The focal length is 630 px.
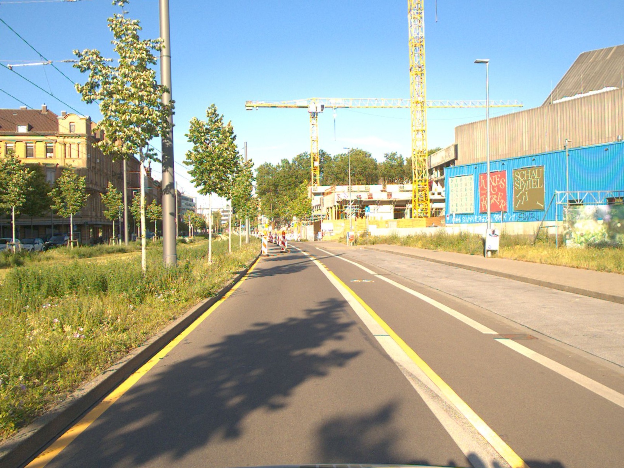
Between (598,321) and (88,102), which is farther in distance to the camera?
(88,102)

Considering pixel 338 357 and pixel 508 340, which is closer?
pixel 338 357

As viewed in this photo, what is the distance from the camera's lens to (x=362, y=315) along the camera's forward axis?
11.6 meters

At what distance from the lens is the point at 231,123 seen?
83.1 feet

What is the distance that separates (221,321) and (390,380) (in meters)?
4.93

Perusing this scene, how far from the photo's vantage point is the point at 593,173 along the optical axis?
194ft

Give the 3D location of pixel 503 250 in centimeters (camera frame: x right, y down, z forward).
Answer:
(869, 72, 2854)

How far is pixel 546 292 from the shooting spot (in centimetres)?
1500

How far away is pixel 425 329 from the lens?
33.4 ft

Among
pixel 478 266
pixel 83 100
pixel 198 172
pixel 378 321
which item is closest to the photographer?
pixel 378 321

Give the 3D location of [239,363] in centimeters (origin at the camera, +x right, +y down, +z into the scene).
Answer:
(-85, 146, 742)

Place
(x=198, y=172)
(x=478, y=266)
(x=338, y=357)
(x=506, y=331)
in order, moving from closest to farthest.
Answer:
(x=338, y=357) < (x=506, y=331) < (x=478, y=266) < (x=198, y=172)

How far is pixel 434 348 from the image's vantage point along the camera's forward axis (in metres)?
8.51

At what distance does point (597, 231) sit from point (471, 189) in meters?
45.8

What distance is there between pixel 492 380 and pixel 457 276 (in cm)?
1422

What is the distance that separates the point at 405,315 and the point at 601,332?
3.45 metres

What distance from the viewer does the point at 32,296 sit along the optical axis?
11.3m

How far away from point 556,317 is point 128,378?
26.0ft

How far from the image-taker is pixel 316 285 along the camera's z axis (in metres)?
18.0

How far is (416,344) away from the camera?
877cm

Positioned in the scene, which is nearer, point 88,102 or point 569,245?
point 88,102

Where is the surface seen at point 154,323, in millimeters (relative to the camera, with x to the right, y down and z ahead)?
(-2423, 1309, 9704)

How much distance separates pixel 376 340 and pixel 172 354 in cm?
289
